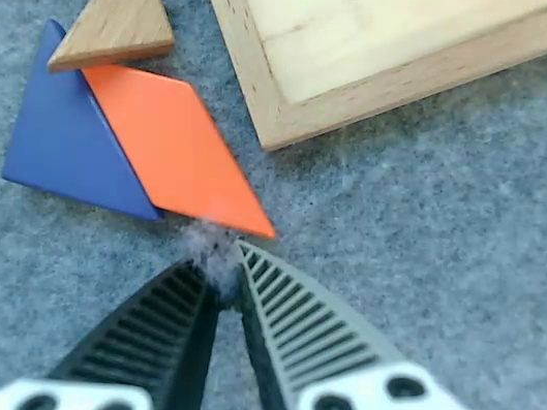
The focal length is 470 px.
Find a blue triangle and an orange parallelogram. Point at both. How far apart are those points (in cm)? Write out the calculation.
Blue triangle: at (64, 153), depth ~ 12.9 cm
Orange parallelogram: at (181, 159), depth ~ 12.6 cm
Difference across the image ~ 3.2 cm
Depth difference = 12.9 - 12.6 = 0.3 cm
Total distance = sqrt(difference across the image**2 + depth difference**2) = sqrt(3.2**2 + 0.3**2) = 3.2 cm
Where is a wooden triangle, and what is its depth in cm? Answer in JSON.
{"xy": [121, 25], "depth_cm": 12.6}
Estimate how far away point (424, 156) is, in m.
0.130
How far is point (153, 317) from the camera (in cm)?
9.8
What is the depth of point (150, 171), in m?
0.127
